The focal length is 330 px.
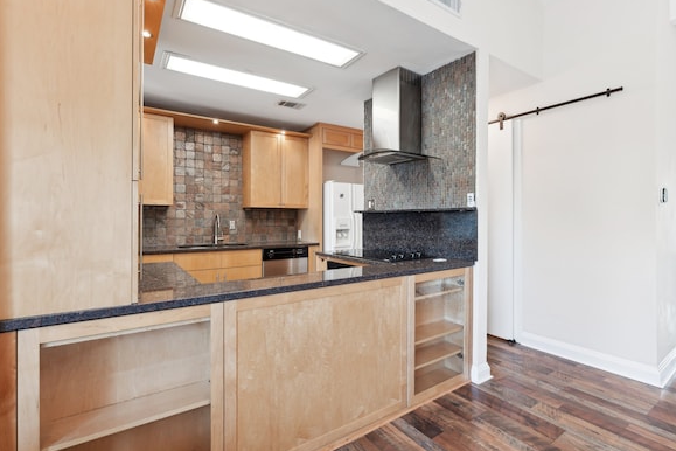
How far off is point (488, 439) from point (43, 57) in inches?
102

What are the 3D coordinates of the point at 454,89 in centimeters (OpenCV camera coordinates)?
(96, -111, 264)

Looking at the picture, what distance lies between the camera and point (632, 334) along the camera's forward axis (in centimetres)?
253

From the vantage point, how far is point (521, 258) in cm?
321

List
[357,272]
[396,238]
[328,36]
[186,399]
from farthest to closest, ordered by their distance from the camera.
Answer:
[396,238] → [328,36] → [357,272] → [186,399]

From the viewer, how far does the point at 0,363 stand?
3.37 ft

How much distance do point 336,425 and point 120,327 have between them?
1.21 meters

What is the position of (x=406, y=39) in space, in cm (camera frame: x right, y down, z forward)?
(49, -133, 230)

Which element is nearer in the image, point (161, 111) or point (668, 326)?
point (668, 326)

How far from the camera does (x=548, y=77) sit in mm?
2982

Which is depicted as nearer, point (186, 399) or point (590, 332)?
point (186, 399)

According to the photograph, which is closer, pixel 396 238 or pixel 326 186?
pixel 396 238

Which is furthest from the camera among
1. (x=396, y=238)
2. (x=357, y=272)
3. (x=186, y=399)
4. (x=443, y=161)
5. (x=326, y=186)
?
(x=326, y=186)

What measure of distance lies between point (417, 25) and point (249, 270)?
3124 millimetres

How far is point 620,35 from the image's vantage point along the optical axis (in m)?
2.56

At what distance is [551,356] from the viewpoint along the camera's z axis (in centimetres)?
291

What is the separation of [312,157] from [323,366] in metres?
3.45

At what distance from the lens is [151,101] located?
12.1 ft

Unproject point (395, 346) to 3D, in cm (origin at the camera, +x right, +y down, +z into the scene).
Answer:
(35, 74, 202)

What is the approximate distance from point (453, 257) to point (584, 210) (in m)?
1.25

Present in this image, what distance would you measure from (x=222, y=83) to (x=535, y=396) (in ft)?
12.0

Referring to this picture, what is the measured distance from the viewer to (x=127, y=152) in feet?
3.87

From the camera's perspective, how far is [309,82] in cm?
309
